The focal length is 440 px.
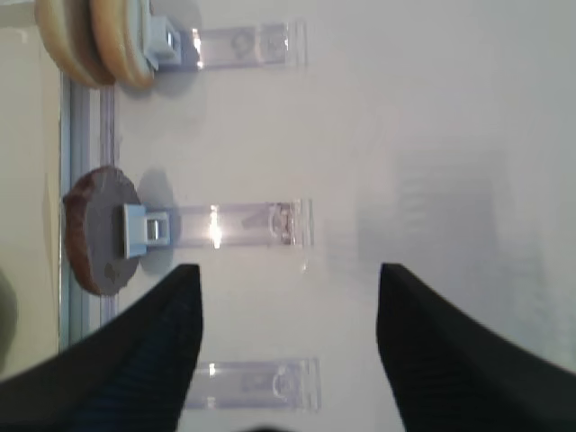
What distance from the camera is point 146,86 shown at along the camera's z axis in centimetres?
34.4

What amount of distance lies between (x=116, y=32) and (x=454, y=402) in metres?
0.296

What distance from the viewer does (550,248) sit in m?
0.343

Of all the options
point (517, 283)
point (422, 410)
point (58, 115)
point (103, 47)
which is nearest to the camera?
point (422, 410)

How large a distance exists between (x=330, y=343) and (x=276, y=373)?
0.050m

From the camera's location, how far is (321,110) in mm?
363

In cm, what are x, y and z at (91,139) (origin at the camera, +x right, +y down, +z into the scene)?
(-17.2, -5.4, 38.1)

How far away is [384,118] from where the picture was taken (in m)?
0.358

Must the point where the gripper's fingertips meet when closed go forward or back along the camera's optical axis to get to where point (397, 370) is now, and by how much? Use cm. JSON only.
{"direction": "back", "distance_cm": 1.8}

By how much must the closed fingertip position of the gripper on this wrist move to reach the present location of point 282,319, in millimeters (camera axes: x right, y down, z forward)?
(-6, 71, 235)

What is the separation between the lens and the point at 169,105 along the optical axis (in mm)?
375

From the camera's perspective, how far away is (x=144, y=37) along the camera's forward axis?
327 millimetres

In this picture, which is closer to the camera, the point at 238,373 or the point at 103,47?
the point at 103,47

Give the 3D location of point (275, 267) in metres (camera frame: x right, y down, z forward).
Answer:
(-0.012, 0.054, 0.360)

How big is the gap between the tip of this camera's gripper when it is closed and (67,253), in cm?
21.2

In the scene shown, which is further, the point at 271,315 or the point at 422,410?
the point at 271,315

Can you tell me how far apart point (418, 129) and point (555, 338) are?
19.2 cm

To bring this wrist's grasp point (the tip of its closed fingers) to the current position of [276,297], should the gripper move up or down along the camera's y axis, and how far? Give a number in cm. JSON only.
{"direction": "down", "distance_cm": 5.3}

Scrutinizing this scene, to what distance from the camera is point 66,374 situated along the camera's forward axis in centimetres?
6.8

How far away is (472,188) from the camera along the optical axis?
0.350 m

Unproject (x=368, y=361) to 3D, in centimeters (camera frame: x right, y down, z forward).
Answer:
(6.2, 12.6, 35.0)

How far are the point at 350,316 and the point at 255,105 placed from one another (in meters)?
0.190

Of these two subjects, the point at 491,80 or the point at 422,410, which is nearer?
the point at 422,410

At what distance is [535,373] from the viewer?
0.221 feet

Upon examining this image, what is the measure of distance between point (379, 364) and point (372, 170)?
0.505ft

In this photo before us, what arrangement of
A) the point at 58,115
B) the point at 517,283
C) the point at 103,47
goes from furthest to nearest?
the point at 58,115 > the point at 517,283 > the point at 103,47

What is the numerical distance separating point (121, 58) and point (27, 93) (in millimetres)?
144
